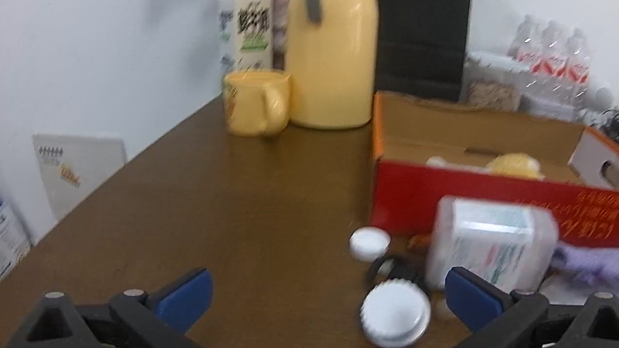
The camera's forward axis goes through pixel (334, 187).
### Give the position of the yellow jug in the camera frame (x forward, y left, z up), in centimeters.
(49.2, -0.8, 19.8)

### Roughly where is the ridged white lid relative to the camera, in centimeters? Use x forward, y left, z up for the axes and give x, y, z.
(20.1, -3.9, -8.1)

